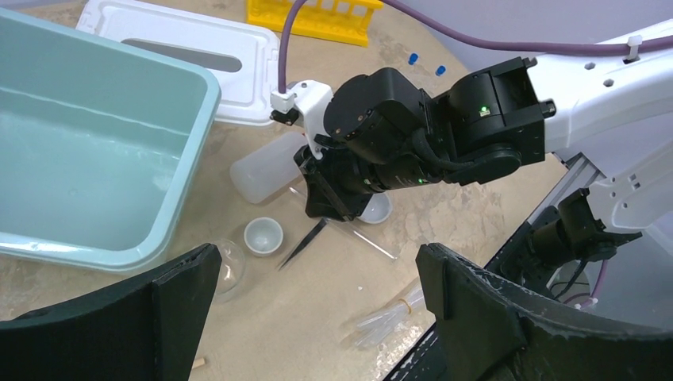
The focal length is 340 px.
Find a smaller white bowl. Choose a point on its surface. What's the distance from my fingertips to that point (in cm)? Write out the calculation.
Where the fingertips would meet: at (323, 251), depth: about 14.8 cm
Smaller white bowl: at (263, 234), depth: about 40.8 cm
Forward = object depth - fingertip depth = 40.8 - 14.8 = 26.0 cm
Right of the fingertips: about -8.6 cm
Down from the fingertips: about 2.4 cm
Straight-line distance = sqrt(forward^2 + right^2 + down^2) = sqrt(26.0^2 + (-8.6)^2 + 2.4^2) = 27.5 cm
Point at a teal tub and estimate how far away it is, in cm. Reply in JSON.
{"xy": [108, 105], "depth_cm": 38.8}
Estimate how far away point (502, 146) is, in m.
0.25
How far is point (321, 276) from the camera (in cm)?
43.3
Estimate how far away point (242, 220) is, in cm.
43.6
